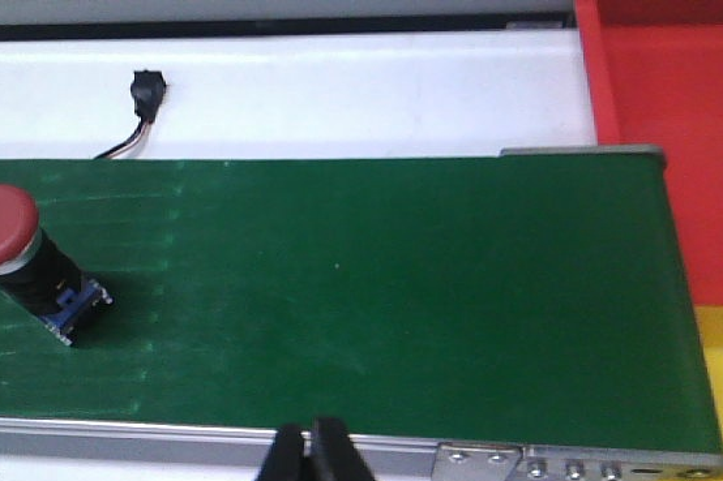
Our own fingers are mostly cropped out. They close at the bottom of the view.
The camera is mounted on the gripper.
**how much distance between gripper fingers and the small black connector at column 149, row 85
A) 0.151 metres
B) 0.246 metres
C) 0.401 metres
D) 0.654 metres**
C

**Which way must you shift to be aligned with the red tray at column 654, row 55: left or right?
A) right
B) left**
A

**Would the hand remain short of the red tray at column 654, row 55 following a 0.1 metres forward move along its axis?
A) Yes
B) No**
A

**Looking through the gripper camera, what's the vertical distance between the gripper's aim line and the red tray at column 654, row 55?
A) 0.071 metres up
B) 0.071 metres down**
A

